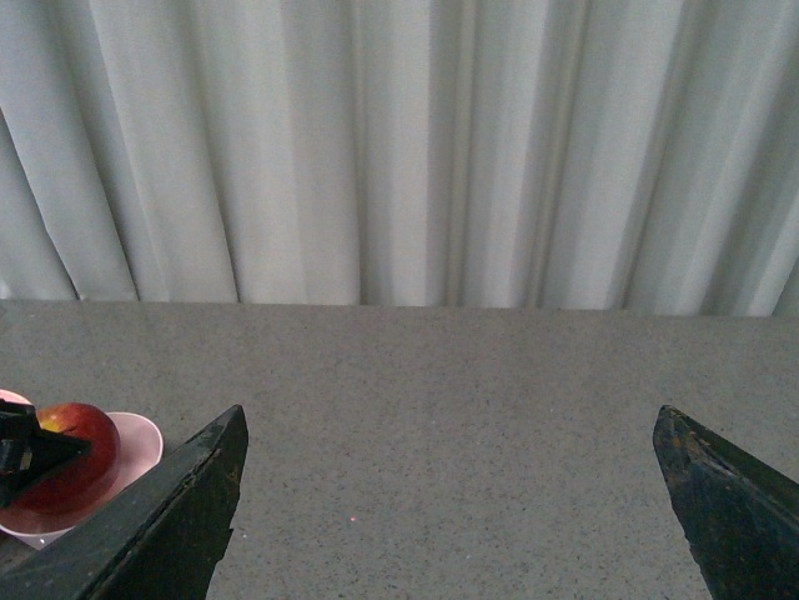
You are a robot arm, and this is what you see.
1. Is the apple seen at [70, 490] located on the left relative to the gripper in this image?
yep
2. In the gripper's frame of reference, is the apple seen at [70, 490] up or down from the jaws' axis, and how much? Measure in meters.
0.225 meters down
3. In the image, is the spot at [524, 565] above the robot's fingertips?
nope
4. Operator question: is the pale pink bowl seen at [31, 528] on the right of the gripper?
nope
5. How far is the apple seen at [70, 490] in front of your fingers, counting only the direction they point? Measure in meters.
0.165 meters
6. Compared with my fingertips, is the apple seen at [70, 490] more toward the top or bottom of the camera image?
bottom
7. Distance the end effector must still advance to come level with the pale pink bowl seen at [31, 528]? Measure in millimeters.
153 millimeters
